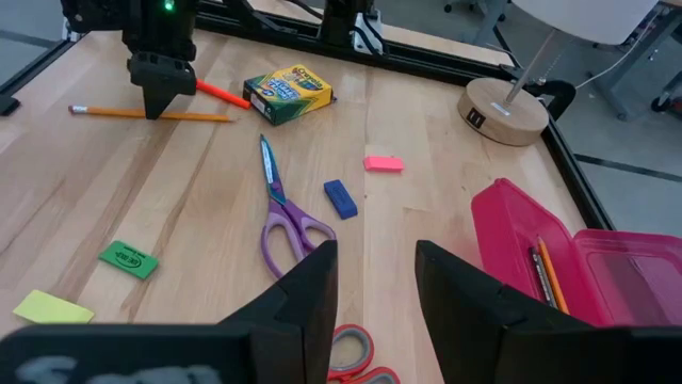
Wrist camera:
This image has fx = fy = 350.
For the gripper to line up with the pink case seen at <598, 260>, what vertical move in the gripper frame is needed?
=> Down: 15.4 centimeters
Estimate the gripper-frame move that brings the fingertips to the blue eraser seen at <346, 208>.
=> Left: 0.6 centimeters, down: 9.1 centimeters and forward: 25.2 centimeters
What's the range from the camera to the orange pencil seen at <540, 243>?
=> Roughly 38.9 centimeters
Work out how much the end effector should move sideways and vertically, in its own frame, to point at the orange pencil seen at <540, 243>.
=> Right: 21.4 centimeters and down: 13.3 centimeters
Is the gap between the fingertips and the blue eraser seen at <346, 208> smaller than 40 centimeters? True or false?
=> True
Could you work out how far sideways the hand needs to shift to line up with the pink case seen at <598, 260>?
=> Right: 28.5 centimeters
